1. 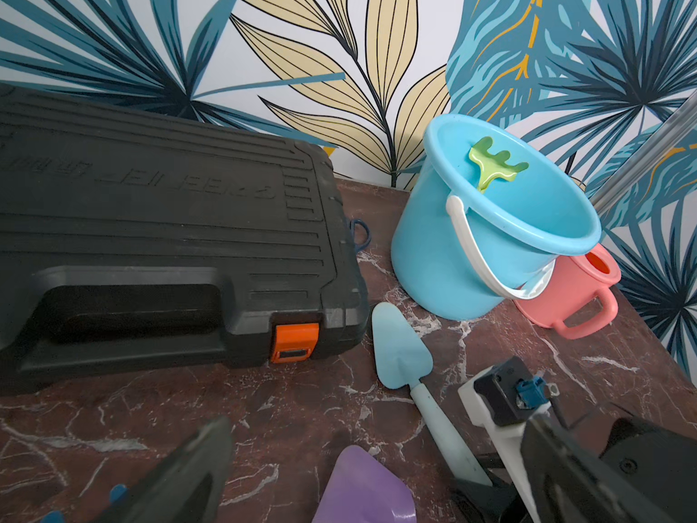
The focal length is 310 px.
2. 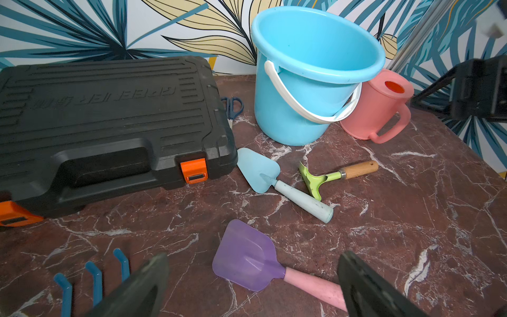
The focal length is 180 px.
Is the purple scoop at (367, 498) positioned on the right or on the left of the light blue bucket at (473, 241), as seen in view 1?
left

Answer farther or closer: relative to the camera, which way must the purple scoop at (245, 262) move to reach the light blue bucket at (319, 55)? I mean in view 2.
farther

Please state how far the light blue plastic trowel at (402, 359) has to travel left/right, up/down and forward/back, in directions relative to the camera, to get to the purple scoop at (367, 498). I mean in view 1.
1.5 inches to the left, then 2.9 inches down, then 4.0 inches back

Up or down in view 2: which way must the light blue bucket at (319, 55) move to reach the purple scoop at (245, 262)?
down

